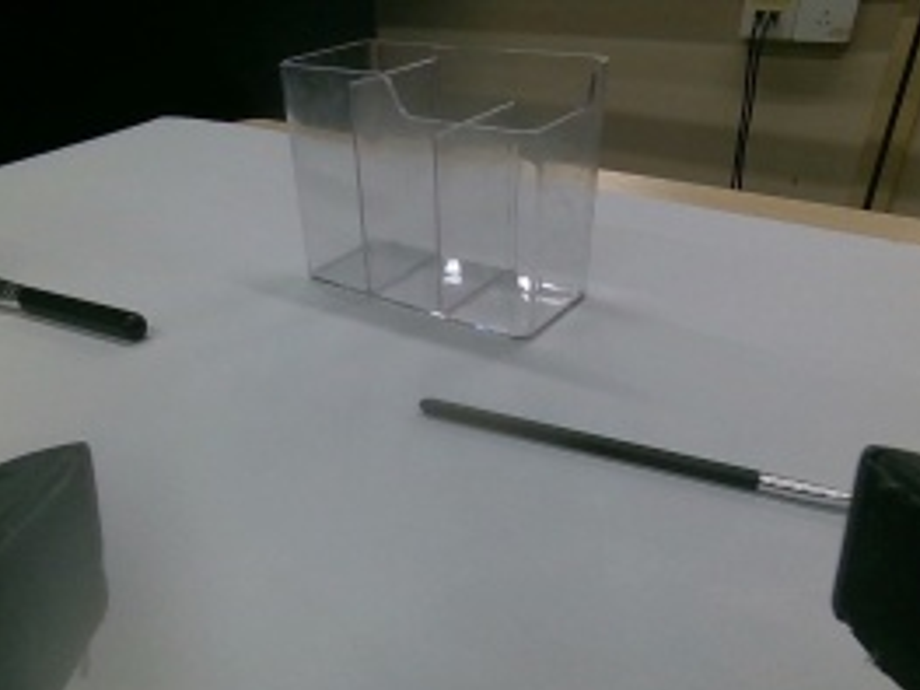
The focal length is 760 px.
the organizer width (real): 133 millimeters
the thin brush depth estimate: 244 millimeters
